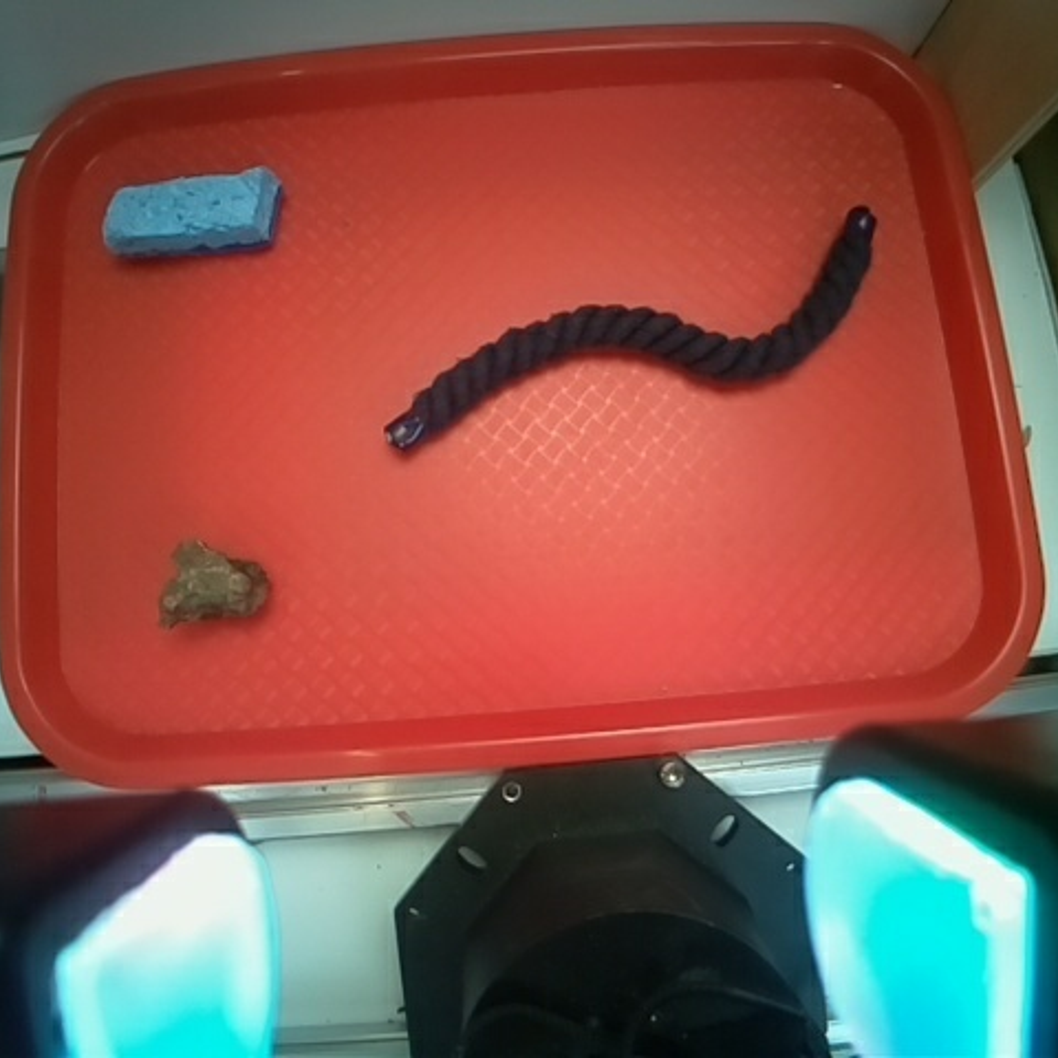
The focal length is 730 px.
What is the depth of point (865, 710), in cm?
26.6
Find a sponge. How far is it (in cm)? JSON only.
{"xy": [195, 210], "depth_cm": 28.6}
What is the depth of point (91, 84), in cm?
29.6
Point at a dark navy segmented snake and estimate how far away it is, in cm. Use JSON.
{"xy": [640, 344], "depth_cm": 28.3}
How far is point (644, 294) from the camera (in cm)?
29.5
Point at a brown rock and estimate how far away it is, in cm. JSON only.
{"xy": [212, 585], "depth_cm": 26.3}
